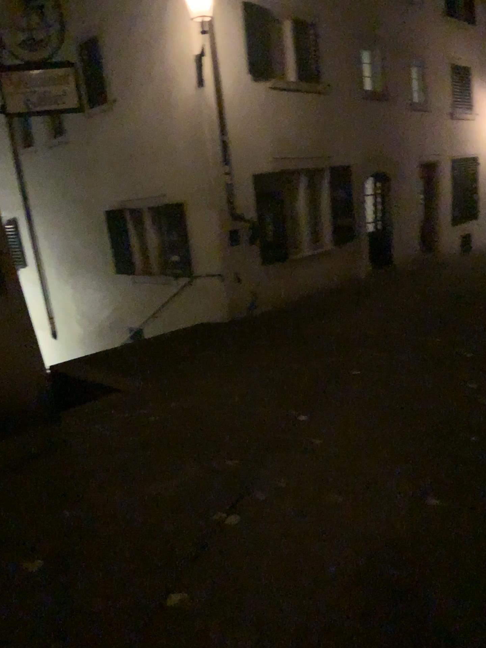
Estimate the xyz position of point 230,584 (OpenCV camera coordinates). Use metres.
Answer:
(-0.06, 1.29, 2.58)

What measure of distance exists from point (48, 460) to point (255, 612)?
2.45 meters

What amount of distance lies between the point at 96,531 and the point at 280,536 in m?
1.07

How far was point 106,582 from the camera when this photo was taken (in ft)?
8.68

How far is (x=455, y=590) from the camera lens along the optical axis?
7.67 feet

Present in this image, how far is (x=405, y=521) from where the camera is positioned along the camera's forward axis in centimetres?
296

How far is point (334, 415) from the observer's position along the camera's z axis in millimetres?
4848

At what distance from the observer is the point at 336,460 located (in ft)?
12.8

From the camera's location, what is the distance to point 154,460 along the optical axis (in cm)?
415

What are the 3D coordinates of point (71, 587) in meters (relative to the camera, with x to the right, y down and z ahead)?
(-0.83, 1.31, 2.61)

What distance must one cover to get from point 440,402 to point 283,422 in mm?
1401

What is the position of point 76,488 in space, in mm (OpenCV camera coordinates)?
(-1141, 1181, 3693)

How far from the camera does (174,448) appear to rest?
14.4ft

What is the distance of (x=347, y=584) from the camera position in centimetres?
246

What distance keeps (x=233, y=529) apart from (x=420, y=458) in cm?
149

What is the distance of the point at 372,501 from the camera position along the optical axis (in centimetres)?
324
